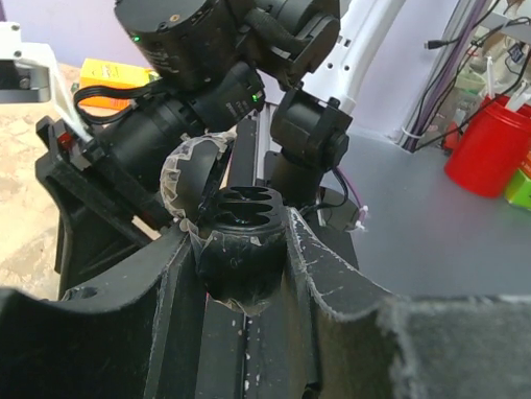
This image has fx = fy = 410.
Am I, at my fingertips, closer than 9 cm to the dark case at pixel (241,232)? Yes.
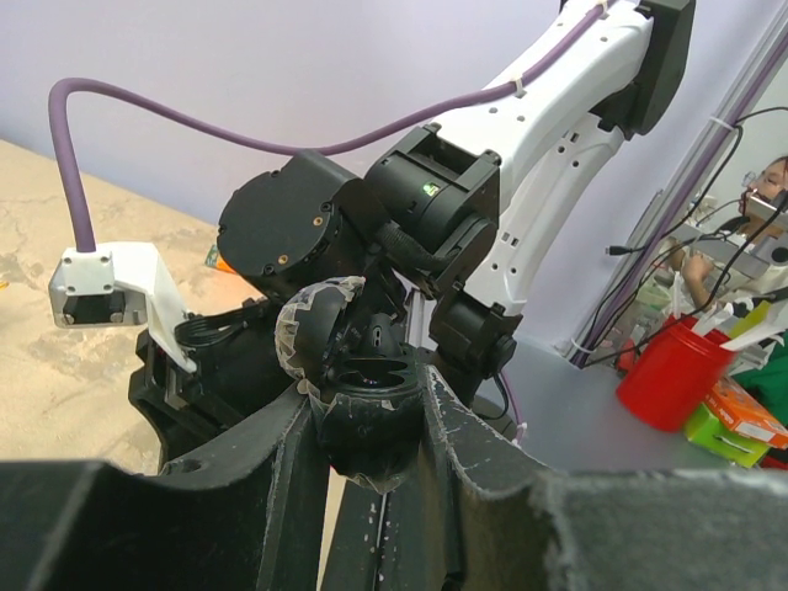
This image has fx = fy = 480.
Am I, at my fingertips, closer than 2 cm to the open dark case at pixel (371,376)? No.
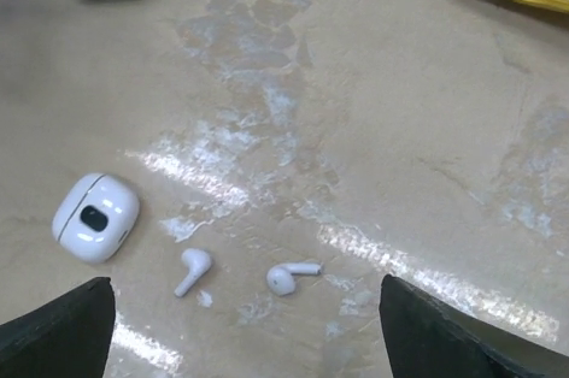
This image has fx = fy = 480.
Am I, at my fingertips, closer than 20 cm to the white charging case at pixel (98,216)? Yes.
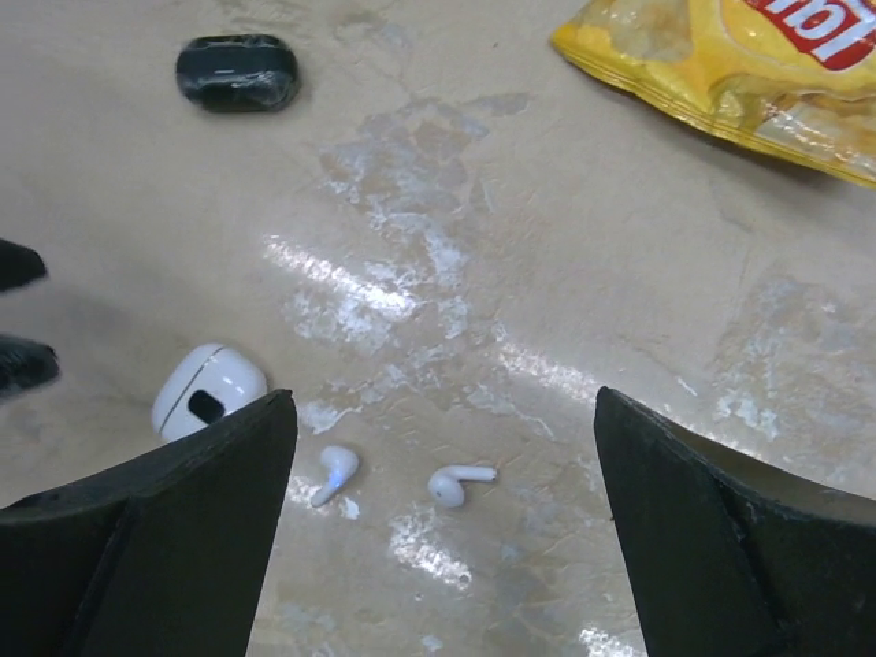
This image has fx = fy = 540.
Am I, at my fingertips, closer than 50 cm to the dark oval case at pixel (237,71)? Yes.
